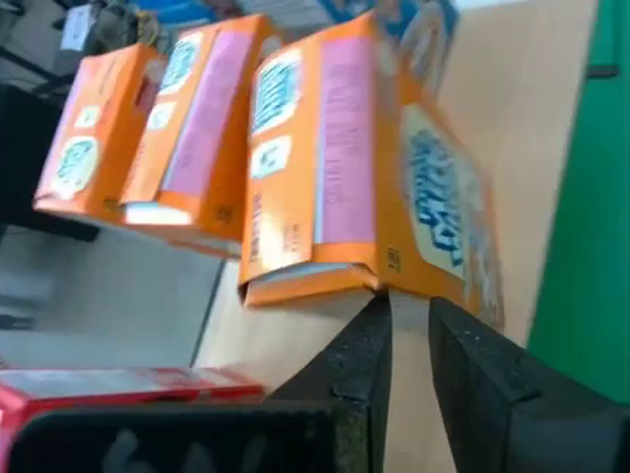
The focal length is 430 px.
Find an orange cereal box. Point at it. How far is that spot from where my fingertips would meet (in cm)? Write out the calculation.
Where the fingertips would meet: at (410, 315), depth: about 11.0 cm
Orange cereal box: at (118, 76), depth: about 16.8 cm
Forward = object depth - fingertip depth = 16.8 - 11.0 = 5.8 cm
Right of the fingertips: about -11.1 cm
Down from the fingertips: about -8.4 cm
Total distance = sqrt(forward^2 + right^2 + down^2) = sqrt(5.8^2 + (-11.1)^2 + (-8.4)^2) = 15.1 cm
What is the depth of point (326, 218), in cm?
9.6
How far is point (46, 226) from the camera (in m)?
2.003
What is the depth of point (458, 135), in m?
0.225
